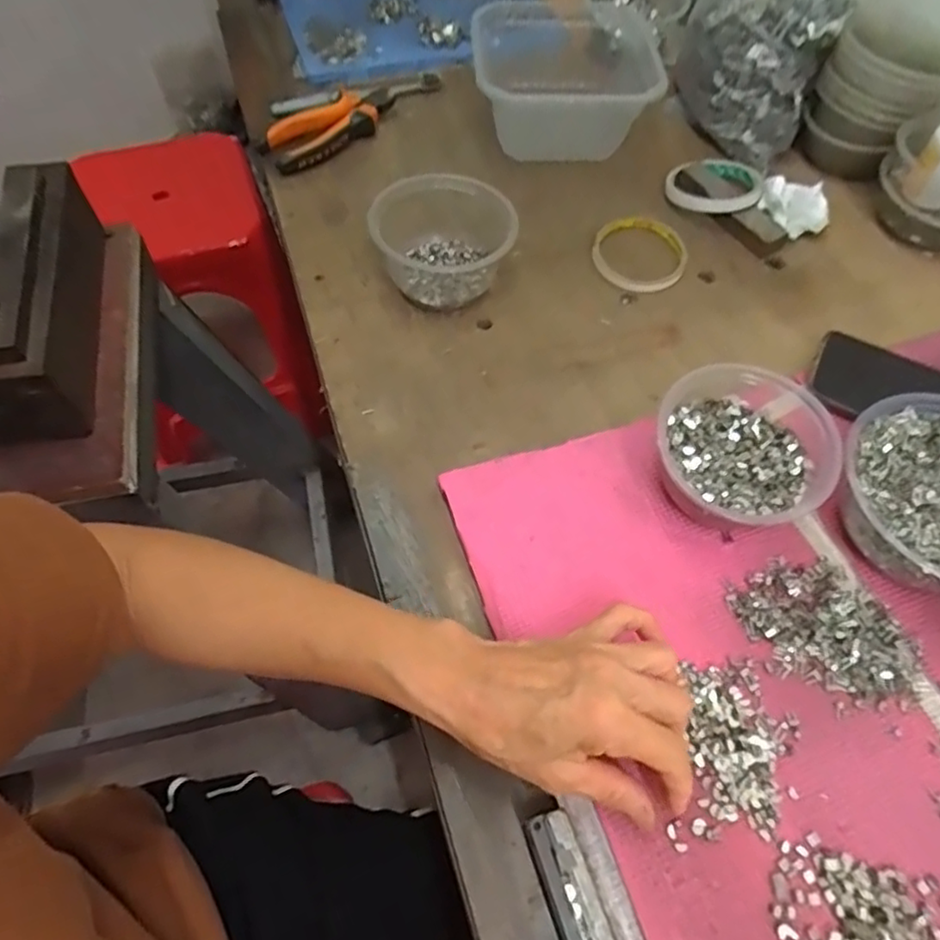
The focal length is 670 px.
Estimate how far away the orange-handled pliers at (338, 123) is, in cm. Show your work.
Edges: (260, 152), (439, 76)
Real span across the view ≈ 19.6 cm
Span in pixels = √((439 - 260)² + (152 - 76)²) = 194 px
Distance = focal length · real span / span in pixels = 670 · 19.6 / 194 = 67.7 cm
